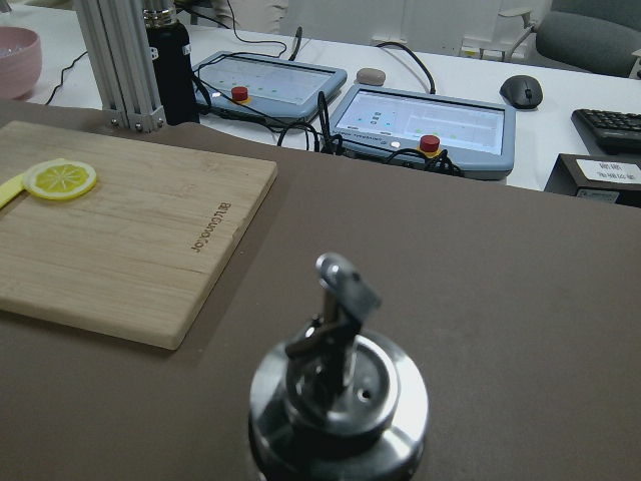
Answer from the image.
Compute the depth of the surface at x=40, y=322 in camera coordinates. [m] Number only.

0.348

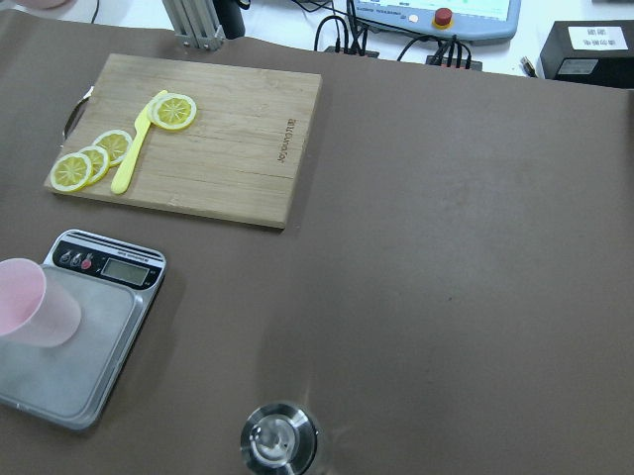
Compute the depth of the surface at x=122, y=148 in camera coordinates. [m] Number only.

0.611

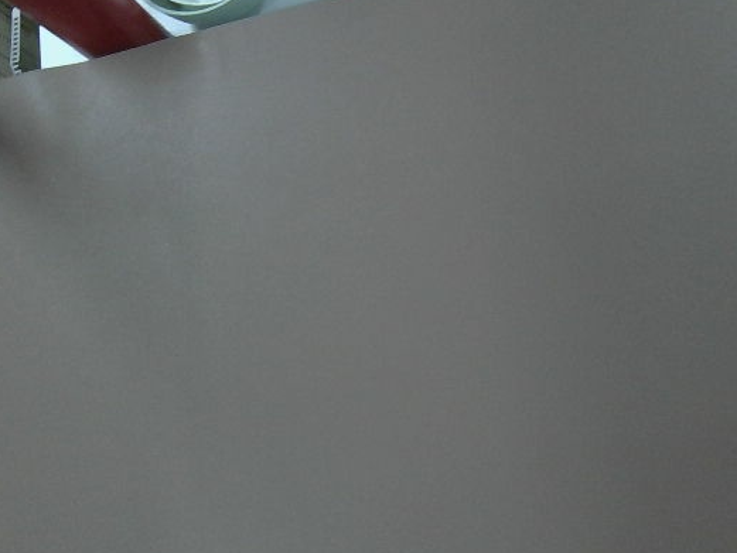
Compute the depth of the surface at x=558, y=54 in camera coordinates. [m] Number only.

0.428

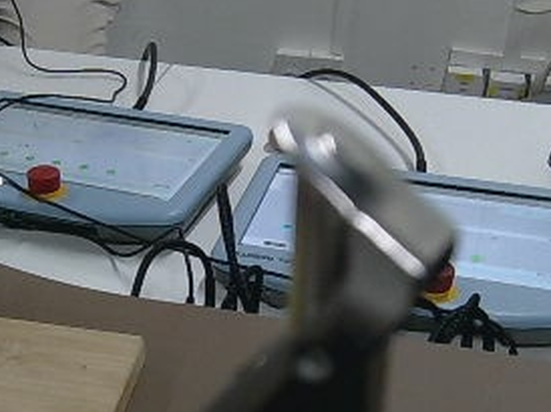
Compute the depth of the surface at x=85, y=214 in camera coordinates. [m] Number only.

0.768

